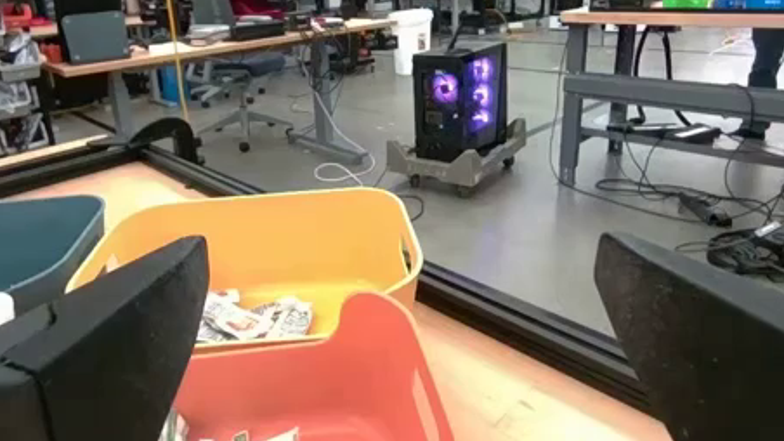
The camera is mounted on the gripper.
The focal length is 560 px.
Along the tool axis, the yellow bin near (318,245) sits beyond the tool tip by 296 mm.
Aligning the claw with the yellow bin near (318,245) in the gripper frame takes 31 mm left and 165 mm down.
